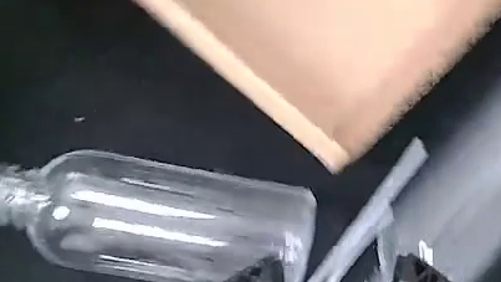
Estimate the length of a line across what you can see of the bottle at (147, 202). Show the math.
True span ~ 4.0 cm
Edges: (135, 277), (154, 162)
Span in the image = sqrt((154 - 135)**2 + (277 - 162)**2) = 117 px
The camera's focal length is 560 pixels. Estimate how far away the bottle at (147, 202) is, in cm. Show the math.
Distance from the camera = focal length * true span / span in the image = 560 * 4.0 / 117 = 19.1 cm
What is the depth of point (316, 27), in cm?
21.4
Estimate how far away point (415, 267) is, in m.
0.132
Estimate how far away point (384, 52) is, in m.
0.218
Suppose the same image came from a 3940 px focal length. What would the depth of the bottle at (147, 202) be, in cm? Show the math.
Distance from the camera = focal length * true span / span in the image = 3940 * 4.0 / 117 = 134.7 cm
